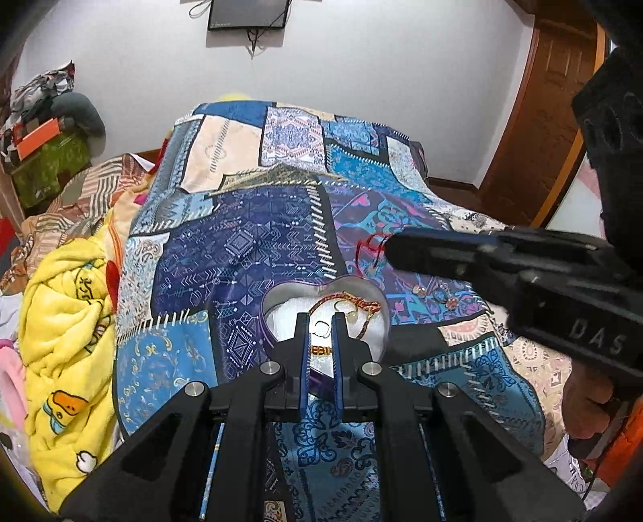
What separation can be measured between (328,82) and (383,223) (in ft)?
4.251

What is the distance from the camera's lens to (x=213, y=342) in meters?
0.190

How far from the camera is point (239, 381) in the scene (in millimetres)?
71

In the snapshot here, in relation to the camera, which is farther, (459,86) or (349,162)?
(459,86)

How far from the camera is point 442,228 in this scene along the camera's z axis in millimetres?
340

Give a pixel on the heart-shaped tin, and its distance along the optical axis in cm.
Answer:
(277,297), 18.5 cm

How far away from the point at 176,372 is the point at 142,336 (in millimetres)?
63

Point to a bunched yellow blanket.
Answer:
[64, 321]

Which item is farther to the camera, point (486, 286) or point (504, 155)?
point (504, 155)

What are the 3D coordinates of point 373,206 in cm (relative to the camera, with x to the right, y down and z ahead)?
(7.0, -7.1, 32.5)

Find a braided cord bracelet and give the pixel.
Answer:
(356, 300)

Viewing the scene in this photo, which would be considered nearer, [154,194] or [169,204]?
[169,204]

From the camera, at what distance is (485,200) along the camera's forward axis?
1.840m

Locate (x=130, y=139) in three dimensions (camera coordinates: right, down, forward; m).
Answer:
(-1.163, -0.724, 1.018)

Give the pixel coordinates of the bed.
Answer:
[249,241]

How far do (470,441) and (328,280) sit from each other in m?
0.197

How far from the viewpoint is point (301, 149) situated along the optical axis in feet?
1.927

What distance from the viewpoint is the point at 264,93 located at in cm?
113.0

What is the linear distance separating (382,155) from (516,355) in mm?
665

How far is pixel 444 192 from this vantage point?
73.30 inches

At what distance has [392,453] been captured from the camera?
0.144 ft

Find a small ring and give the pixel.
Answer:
(322, 326)
